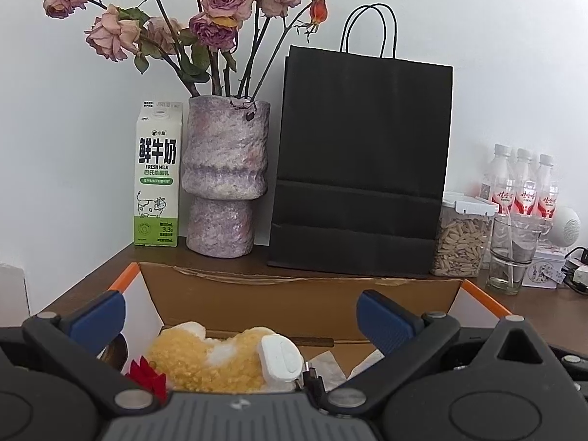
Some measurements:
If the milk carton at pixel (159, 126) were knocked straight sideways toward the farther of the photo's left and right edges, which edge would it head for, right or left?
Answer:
right
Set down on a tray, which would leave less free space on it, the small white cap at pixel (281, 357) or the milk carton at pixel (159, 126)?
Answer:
the milk carton
